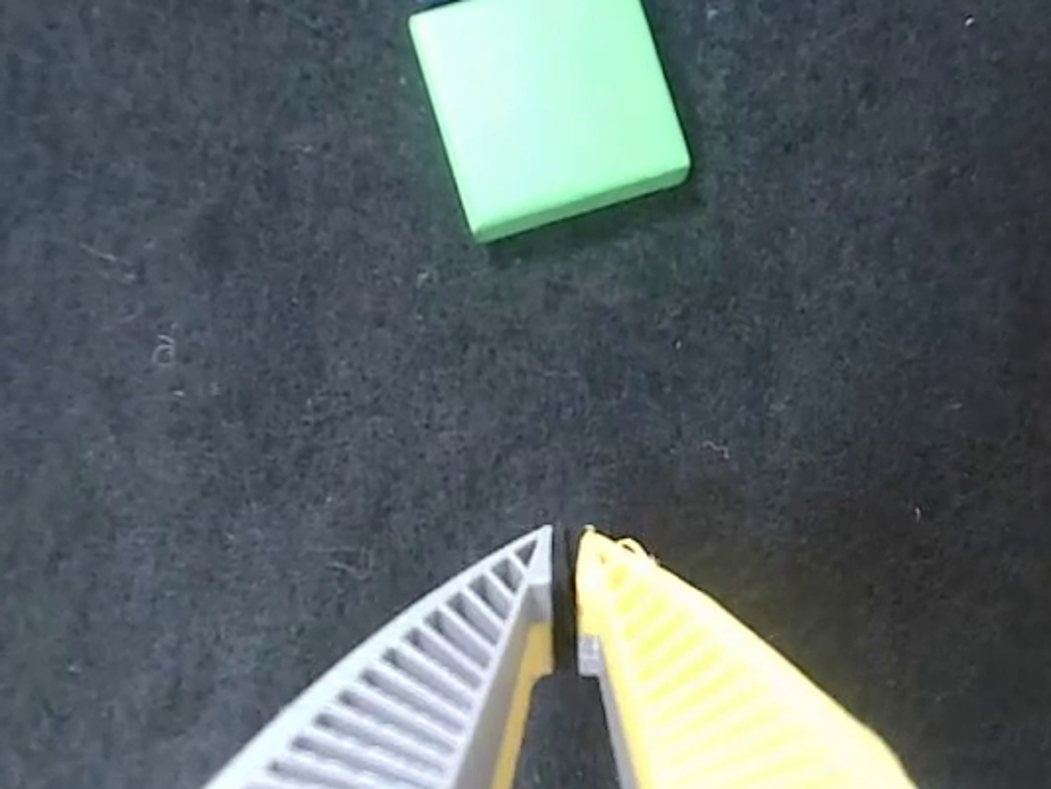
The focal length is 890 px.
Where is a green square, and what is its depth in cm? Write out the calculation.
Pixel: (549, 95)
Edge pixels: (441, 131), (658, 65)
Size in the image = √((658 − 441)² + (131 − 65)²) = 227 px
True size ≈ 3.8 cm
Depth = focal length × true size / size in the image = 890 × 3.8 / 227 = 14.9 cm
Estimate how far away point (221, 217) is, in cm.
16.3
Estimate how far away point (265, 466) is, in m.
0.16
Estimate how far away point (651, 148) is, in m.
0.15
